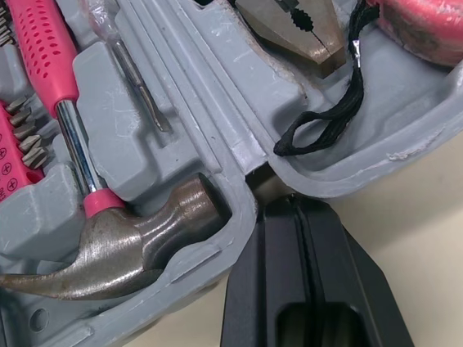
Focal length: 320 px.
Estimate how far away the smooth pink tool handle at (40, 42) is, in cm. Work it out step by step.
True span ≈ 1.9 cm
Opposite edges: (21, 49), (68, 34)
Span in pixels = sqrt((68 - 21)^2 + (49 - 34)^2) = 49 px
Depth = focal length * true span / span in pixels = 320 * 1.9 / 49 = 12.4 cm
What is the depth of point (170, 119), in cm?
10.7
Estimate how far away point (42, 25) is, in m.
0.14
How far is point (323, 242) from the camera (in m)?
0.07
